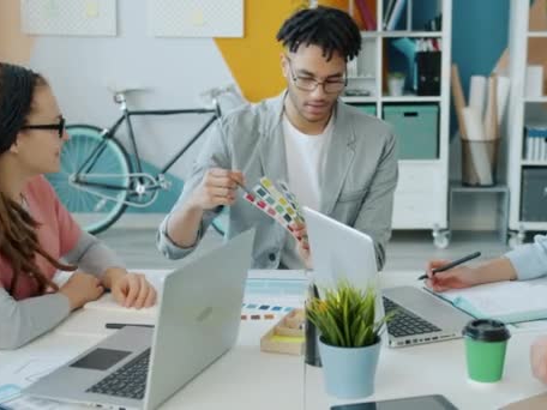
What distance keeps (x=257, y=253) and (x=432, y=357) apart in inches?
31.6

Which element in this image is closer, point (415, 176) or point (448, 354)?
point (448, 354)

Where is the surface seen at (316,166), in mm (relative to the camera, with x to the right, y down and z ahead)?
(117, -107, 2152)

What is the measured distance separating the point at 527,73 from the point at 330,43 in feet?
8.55

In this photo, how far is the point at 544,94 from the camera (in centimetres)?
446

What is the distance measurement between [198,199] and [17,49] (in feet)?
11.1

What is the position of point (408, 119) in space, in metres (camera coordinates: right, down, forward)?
(0.74, -0.47, 4.31)

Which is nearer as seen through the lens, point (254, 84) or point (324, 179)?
point (324, 179)

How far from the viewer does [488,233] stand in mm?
4691

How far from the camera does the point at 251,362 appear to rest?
1385mm

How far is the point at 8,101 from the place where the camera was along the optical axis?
63.1 inches

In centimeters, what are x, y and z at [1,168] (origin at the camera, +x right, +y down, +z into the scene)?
(-57, -8, 167)

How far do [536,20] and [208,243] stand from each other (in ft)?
7.54

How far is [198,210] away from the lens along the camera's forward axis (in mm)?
1907

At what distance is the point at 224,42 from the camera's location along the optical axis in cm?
464

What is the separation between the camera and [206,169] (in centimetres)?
209

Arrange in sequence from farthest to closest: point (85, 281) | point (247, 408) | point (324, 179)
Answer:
point (324, 179) → point (85, 281) → point (247, 408)

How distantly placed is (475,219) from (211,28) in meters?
1.95

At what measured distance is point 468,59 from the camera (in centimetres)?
456

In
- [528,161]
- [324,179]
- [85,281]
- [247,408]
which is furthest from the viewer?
[528,161]

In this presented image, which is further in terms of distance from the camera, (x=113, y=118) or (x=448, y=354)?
(x=113, y=118)

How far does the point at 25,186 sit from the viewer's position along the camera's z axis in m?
1.82

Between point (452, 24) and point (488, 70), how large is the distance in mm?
346
